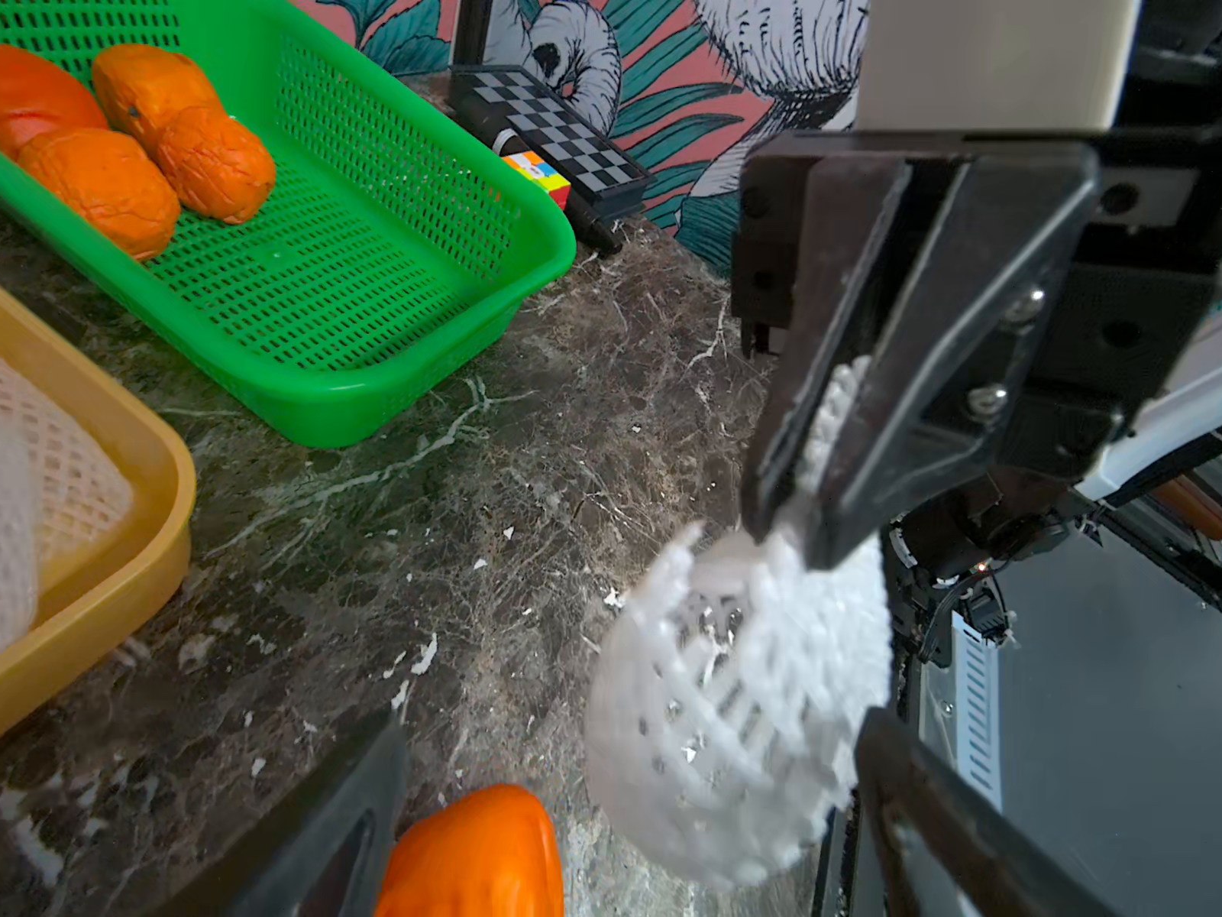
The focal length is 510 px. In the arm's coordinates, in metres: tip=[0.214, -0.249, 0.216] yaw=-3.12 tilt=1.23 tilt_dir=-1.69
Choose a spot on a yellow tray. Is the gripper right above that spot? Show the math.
Yellow tray: at (101, 597)
Going straight down, the gripper lands at: (491, 837)
Gap right in the picture ~ -0.151 m
Gap up in the picture ~ 0.059 m
Picture right, in the arm's axes = (cos(yaw), sin(yaw)) = (cos(-3.12), sin(-3.12)) = (-1.000, -0.022)
Picture up, in the arm's axes = (-sin(yaw), cos(yaw)) = (0.022, -1.000)
Move = gap right * picture right + gap up * picture up = -0.151 * (-1.000, -0.022) + 0.059 * (0.022, -1.000) = (0.152, -0.056) m
New position = tip + move = (0.214, -0.249) + (0.152, -0.056) = (0.366, -0.305) m
Length of the move = sqrt(0.152**2 + (-0.056)**2) = 0.162 m
Lined up (within 0.02 m)? 0.162 >= 0.02, so no
